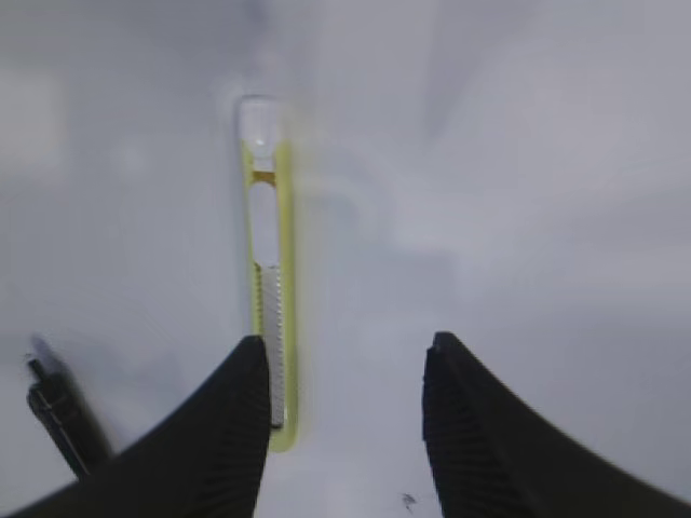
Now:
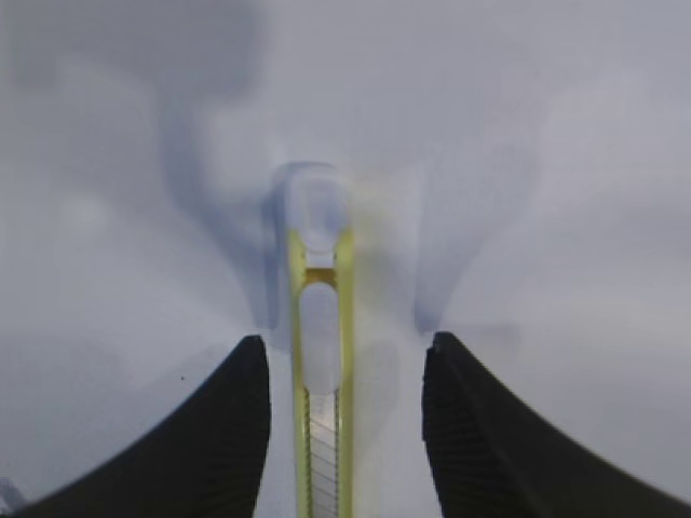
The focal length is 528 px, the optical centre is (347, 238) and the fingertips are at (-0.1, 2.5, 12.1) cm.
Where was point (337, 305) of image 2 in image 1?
[276, 199]
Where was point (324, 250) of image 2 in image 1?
[266, 157]
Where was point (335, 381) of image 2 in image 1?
[277, 258]
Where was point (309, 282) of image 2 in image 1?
[255, 181]
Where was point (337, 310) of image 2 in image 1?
[276, 203]
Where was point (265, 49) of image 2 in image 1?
out of view
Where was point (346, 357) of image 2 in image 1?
[286, 243]
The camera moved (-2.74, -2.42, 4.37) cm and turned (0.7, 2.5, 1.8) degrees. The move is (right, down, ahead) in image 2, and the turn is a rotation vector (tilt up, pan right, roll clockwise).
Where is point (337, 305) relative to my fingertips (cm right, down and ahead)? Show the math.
Same point in image 1: (276, 199)
Lens distortion: small
Without the rotation = (276, 199) rotated by (-0.7, -2.5, -1.8) degrees = (251, 208)
Parallax in y = 208 − 305 = -97 px
Pixels from centre = 208 − 238 = -30 px
Depth = (focal length × move down − pixels from centre × move ahead) / parallax = (528 × (-2.42) − (-30) × 4.37) / (-97) = (-1277.76 − (-131.1)) / (-97) = -1146.66 / (-97) = 11.8 cm
Right of the camera = (x − centre x) × depth / focal length = (337 − 347) × 11.8 / 528 = -0.2 cm
Down from the camera = (y − centre y) × depth / focal length = (305 − 238) × 11.8 / 528 = 1.5 cm
Offset = (right, down, depth) − fingertips = (-0.2, 1.5, 11.8) − (-0.1, 2.5, 12.1) = (-0.1, -1.0, -0.3) cm
Between the fingers? maybe
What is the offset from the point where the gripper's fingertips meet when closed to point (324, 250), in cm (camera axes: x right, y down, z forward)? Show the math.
Same point in image 1: (266, 157)
Lens distortion: small
Without the rotation = (266, 157) rotated by (-0.7, -2.5, -1.8) degrees = (240, 166)
Parallax in x = 240 − 324 = -84 px
Pixels from centre = 240 − 347 = -107 px
Depth = (focal length × move right − pixels from centre × move ahead) / parallax = (528 × (-2.74) − (-107) × 4.37) / (-84) = (-1446.72 − (-467.59)) / (-84) = -979.13 / (-84) = 11.7 cm
Right of the camera = (x − centre x) × depth / focal length = (324 − 347) × 11.7 / 528 = -0.5 cm
Down from the camera = (y − centre y) × depth / focal length = (250 − 238) × 11.7 / 528 = 0.3 cm
Offset = (right, down, depth) − fingertips = (-0.5, 0.3, 11.7) − (-0.1, 2.5, 12.1) = (-0.4, -2.2, -0.4) cm
Between the fingers? no
